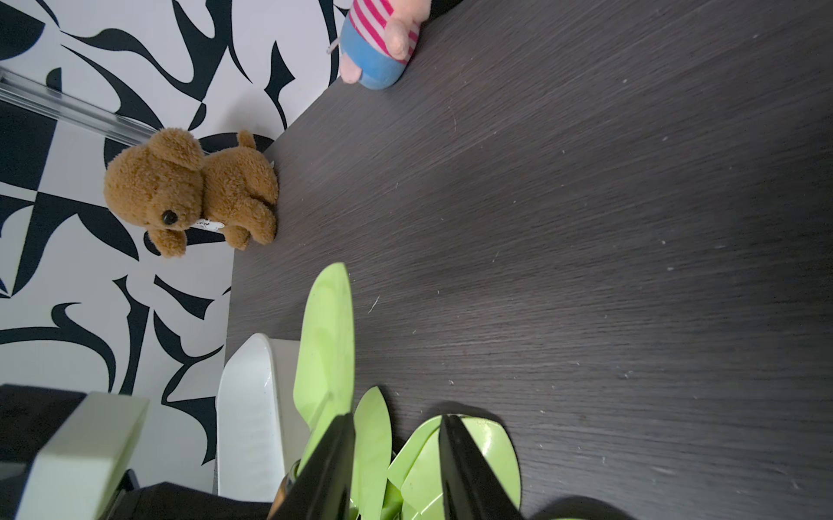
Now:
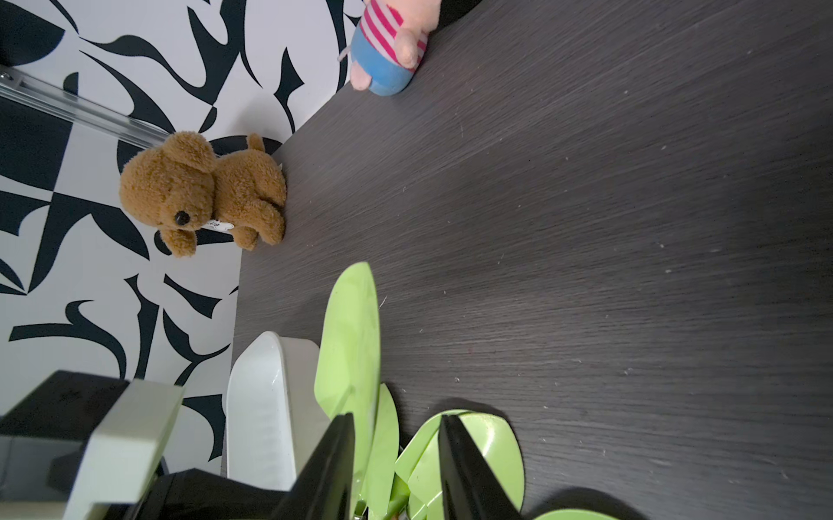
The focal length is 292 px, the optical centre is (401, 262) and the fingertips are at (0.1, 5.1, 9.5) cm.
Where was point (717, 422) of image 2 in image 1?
[723, 429]
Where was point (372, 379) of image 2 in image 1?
[349, 384]
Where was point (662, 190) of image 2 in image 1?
[664, 184]
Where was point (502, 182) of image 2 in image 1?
[497, 177]
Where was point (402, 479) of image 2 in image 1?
[395, 485]
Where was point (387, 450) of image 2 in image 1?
[379, 456]
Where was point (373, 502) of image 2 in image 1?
[365, 509]
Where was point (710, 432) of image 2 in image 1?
[716, 439]
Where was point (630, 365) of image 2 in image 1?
[631, 368]
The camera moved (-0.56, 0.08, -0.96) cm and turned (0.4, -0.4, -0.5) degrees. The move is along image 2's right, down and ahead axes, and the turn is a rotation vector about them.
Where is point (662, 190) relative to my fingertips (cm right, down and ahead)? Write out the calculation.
Same point in image 1: (664, 184)
Lens distortion: small
With the camera's turn undone = (664, 184) rotated by (-0.4, 0.4, 0.5) degrees = (668, 188)
Parallax in x = 668 − 662 = 6 px, too small to triangulate
Depth ≈ 17.5 cm
Right of the camera ≈ 15.7 cm
Down from the camera ≈ -4.0 cm
Offset = (right, down, depth) − fingertips = (15.7, -4.0, 17.5) − (0.1, 5.1, 9.5) = (15.6, -9.1, 8.0) cm
If I closed now, would that point be between the fingertips? no
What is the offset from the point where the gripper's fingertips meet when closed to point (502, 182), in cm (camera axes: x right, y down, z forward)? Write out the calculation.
Same point in image 1: (497, 177)
Lens distortion: small
With the camera's turn undone = (497, 177) rotated by (-0.4, 0.4, 0.5) degrees = (500, 180)
Parallax in x = 500 − 502 = -2 px, too small to triangulate
Depth ≈ 24.8 cm
Right of the camera ≈ 8.6 cm
Down from the camera ≈ -6.3 cm
Offset = (right, down, depth) − fingertips = (8.6, -6.3, 24.8) − (0.1, 5.1, 9.5) = (8.5, -11.4, 15.3) cm
If I closed now, would that point be between the fingertips? no
